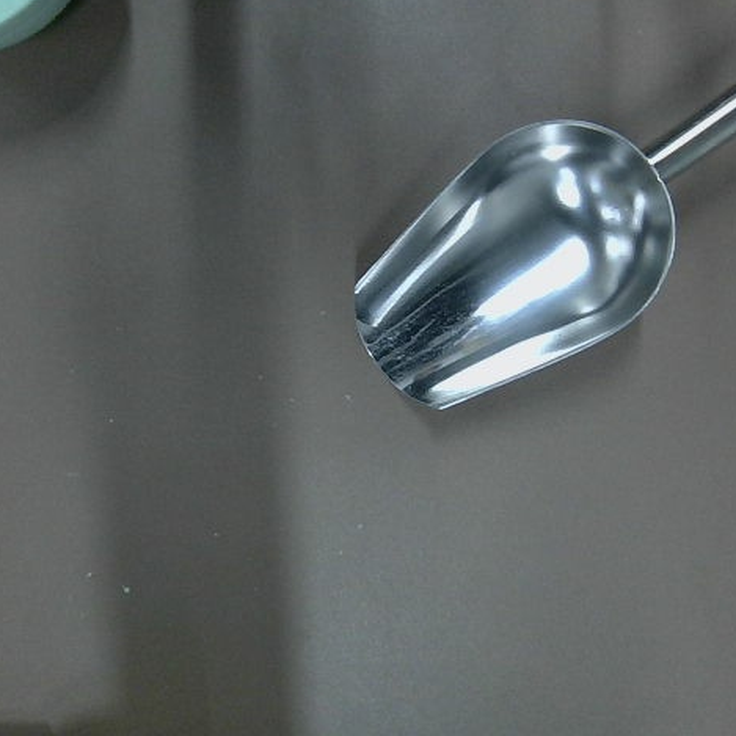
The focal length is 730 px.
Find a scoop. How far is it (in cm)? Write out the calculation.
Pixel: (518, 264)
Endpoints: (537, 123), (672, 258)
Span in the image = √((672 - 537)² + (258 - 123)²) = 191 px
True span ≈ 8.1 cm
Depth = focal length · true span / span in the image = 730 · 8.1 / 191 = 31.0 cm
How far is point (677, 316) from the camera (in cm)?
34.9
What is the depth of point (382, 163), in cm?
34.6
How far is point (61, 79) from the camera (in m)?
0.344
